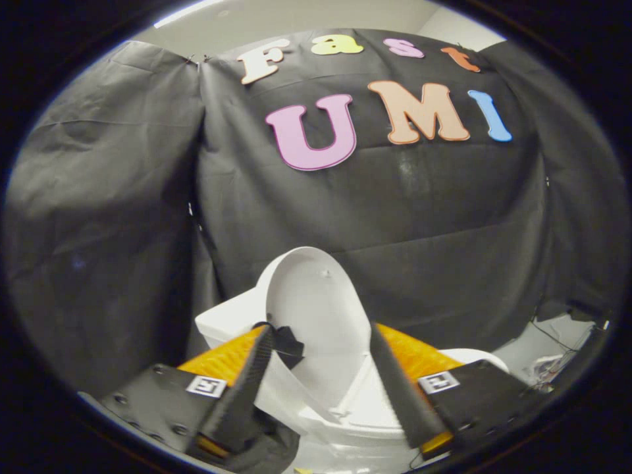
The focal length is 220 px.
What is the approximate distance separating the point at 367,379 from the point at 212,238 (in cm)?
68.8

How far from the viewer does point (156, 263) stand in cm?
46.1

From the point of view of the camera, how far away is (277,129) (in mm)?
679

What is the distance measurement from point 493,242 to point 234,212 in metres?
0.991

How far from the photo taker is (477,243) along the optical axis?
25.35 inches

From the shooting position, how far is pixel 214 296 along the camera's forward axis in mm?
630

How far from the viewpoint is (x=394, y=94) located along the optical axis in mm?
561

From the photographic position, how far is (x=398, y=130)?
603 millimetres

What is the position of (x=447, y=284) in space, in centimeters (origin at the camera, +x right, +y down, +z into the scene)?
(48.1, 19.7, 66.9)

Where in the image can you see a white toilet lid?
(315, 309)

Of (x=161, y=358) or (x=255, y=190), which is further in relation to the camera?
(x=255, y=190)

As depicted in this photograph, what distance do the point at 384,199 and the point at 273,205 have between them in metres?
0.369

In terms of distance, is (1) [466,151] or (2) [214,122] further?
(2) [214,122]

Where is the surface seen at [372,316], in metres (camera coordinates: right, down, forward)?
(0.204, 0.333, 0.717)

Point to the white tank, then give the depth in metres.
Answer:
(226,319), 0.279 metres

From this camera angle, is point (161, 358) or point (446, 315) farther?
point (446, 315)

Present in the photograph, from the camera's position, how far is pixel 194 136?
0.651 metres

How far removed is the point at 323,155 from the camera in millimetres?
675

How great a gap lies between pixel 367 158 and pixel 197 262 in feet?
2.242
